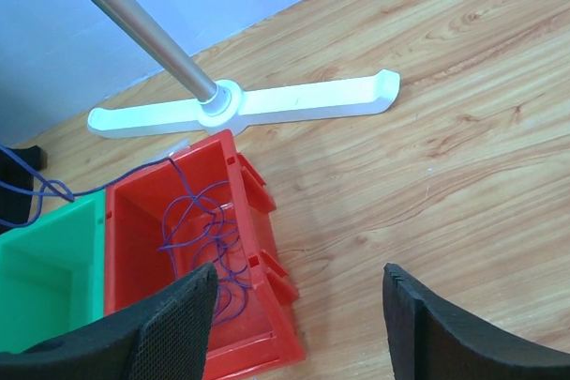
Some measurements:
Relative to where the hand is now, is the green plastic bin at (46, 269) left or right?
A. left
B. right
A
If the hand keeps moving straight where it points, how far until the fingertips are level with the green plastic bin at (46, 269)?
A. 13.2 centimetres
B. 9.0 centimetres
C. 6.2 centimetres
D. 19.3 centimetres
A
